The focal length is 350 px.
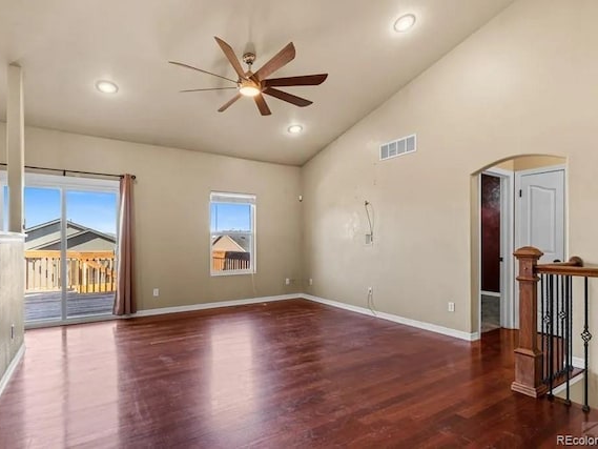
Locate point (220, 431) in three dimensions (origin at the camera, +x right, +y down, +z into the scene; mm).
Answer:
(-516, 1351, 2255)

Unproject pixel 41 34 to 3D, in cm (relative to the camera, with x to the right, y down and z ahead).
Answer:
(-249, -184, 328)

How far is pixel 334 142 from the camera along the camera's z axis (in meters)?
6.42

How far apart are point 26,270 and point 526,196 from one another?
23.5ft

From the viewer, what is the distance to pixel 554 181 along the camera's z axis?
467 cm

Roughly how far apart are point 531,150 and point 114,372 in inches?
187

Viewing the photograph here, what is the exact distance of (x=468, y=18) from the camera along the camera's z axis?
403cm

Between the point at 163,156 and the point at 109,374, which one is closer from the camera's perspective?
the point at 109,374

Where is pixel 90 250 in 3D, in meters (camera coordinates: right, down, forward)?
(-3.24, 0.41, 5.31)

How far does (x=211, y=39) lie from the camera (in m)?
3.68

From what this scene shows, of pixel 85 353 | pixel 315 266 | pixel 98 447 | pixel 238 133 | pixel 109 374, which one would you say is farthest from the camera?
pixel 315 266

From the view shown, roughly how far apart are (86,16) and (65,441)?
3.49 metres

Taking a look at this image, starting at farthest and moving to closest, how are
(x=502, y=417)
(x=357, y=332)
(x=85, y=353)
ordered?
(x=357, y=332) → (x=85, y=353) → (x=502, y=417)

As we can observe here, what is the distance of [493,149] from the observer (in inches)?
161

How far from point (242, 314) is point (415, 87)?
4287 millimetres

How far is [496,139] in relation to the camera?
13.3 feet

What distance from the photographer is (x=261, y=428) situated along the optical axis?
90.6 inches

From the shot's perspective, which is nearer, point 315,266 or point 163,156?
point 163,156

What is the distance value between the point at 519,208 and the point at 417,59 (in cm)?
249

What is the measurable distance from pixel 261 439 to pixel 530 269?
7.99 feet

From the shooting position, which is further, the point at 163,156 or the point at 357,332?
the point at 163,156

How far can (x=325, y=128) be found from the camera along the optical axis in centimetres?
597

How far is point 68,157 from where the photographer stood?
502 cm
